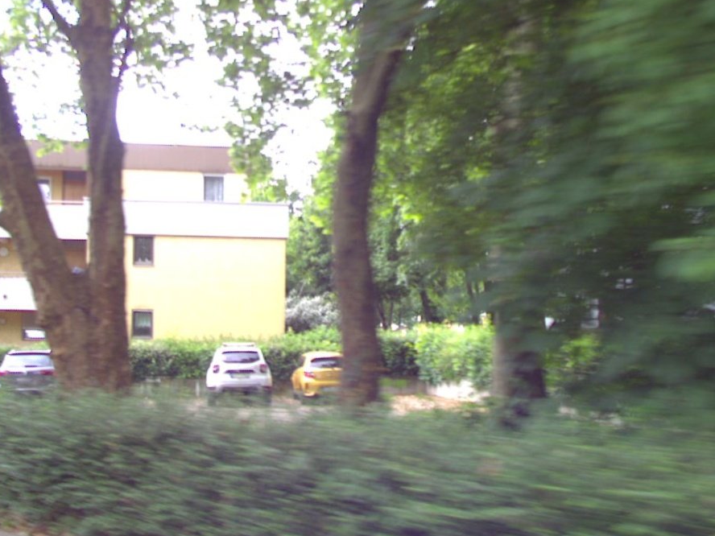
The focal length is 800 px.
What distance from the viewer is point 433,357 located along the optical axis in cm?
2578

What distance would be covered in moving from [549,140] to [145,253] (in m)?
25.7

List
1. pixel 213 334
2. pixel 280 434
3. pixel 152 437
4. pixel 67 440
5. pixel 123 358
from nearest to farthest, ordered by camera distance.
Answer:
pixel 280 434 → pixel 152 437 → pixel 67 440 → pixel 123 358 → pixel 213 334

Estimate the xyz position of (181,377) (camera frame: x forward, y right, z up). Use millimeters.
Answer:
(5867, -1324, -796)

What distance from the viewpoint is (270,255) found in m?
30.4

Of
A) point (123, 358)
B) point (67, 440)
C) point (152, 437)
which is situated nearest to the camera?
point (152, 437)

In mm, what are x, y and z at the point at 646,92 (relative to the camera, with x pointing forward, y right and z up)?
(3167, 1043, 614)

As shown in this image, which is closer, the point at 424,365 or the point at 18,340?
the point at 424,365

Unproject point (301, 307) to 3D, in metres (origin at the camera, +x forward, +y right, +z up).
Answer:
(44.27, -3.18, -2.12)

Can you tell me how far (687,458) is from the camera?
11.9 ft

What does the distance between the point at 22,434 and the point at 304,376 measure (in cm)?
1683

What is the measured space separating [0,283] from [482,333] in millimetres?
18694

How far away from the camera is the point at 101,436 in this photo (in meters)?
5.42

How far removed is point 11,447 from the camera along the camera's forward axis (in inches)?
231

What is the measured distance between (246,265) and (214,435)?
2563 centimetres

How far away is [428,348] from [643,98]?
911 inches

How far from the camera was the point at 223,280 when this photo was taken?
98.1ft

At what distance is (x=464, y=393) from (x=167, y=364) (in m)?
5.39

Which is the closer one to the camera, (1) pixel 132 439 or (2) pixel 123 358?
(1) pixel 132 439

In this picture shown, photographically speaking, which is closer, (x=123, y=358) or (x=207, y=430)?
(x=207, y=430)

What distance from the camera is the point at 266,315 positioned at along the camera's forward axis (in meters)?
30.1

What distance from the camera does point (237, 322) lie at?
29.8 m

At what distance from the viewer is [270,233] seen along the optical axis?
30367mm
